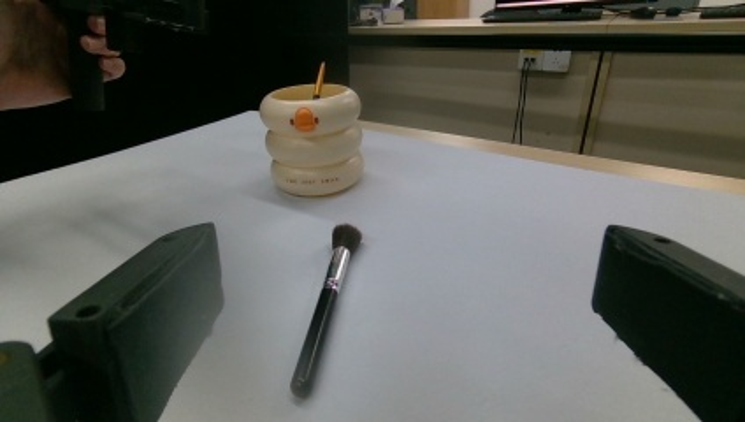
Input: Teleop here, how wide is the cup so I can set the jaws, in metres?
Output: ~0.095 m
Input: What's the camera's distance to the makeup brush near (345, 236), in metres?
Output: ~0.301 m
